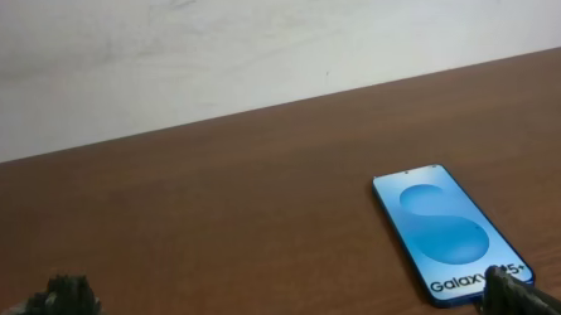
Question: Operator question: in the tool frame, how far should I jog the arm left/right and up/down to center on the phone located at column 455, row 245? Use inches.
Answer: right 5.1 and down 5.3

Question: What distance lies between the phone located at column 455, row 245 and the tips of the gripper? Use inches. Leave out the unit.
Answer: 10.3

